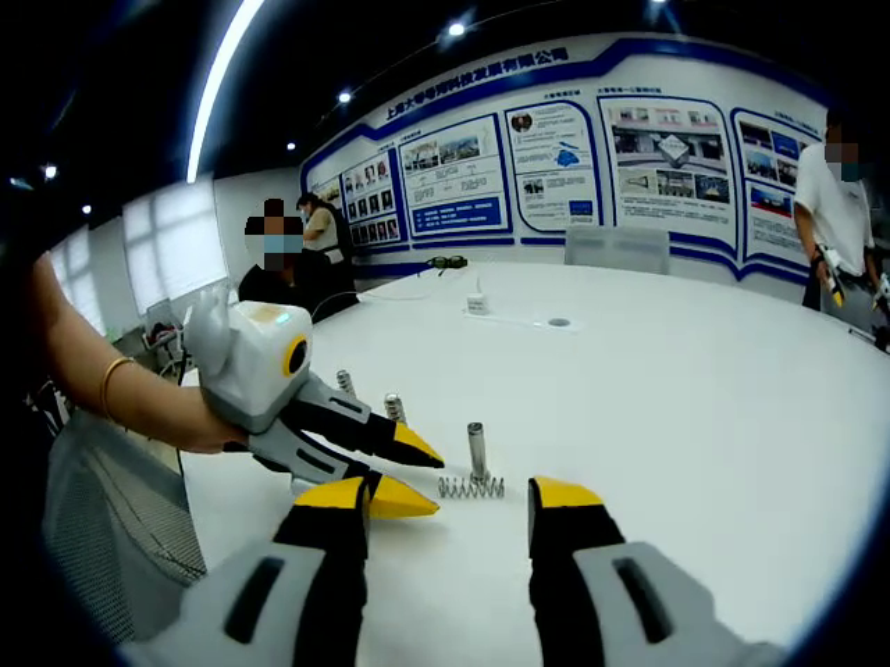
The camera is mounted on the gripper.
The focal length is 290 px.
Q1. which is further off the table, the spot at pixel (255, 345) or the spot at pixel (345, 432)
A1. It's the spot at pixel (255, 345).

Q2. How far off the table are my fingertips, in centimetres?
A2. I'd estimate 8.7 centimetres.

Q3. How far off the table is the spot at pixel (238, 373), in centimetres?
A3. It's 14.3 centimetres up.

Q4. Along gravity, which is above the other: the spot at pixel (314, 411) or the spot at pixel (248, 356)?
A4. The spot at pixel (248, 356) is higher.

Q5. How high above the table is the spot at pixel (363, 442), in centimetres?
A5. It's 5.3 centimetres up.

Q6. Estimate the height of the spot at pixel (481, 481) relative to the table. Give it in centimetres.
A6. Its height is 0.0 centimetres.

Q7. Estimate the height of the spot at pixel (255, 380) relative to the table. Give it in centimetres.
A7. Its height is 13.7 centimetres.

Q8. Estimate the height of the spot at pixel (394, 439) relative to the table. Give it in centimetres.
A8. It's 5.2 centimetres up.

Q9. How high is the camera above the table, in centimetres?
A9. The camera is at 19.4 centimetres.

